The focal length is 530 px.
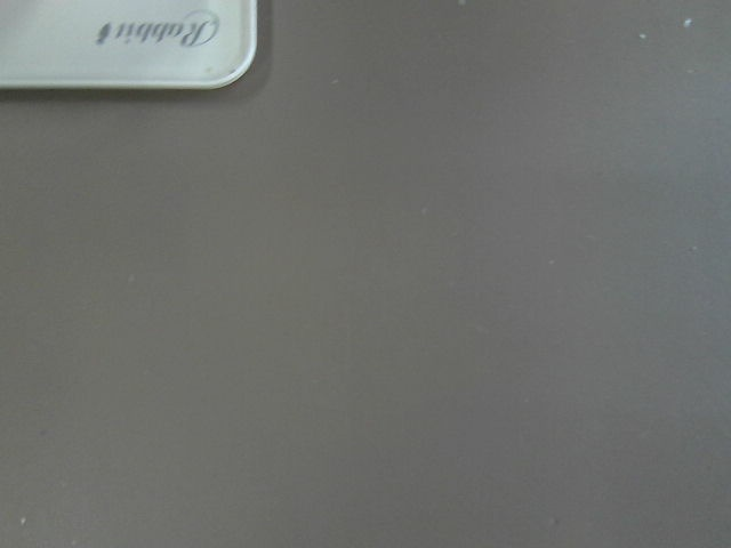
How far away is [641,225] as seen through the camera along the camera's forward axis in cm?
37.0

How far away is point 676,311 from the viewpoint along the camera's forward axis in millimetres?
366

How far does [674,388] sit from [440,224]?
19.5 cm

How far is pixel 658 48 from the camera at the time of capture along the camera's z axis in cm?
38.0

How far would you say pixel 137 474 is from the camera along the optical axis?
0.354 metres

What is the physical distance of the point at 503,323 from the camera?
36.4cm

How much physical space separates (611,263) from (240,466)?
0.289m

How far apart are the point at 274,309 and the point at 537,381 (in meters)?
0.186

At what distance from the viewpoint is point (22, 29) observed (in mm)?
373

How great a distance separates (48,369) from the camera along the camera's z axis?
359 mm

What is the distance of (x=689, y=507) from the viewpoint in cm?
35.6

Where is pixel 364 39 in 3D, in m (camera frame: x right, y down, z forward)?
(-0.001, -0.170, 0.379)

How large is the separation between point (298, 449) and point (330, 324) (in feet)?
0.282

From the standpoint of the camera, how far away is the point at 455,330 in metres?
0.364

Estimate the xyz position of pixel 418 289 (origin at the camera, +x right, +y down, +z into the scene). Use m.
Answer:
(0.036, 0.008, 0.366)

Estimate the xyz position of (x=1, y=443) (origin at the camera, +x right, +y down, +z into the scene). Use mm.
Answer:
(-245, 112, 355)

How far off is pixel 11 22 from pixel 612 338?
47.6 centimetres

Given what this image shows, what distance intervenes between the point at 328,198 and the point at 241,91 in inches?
3.85
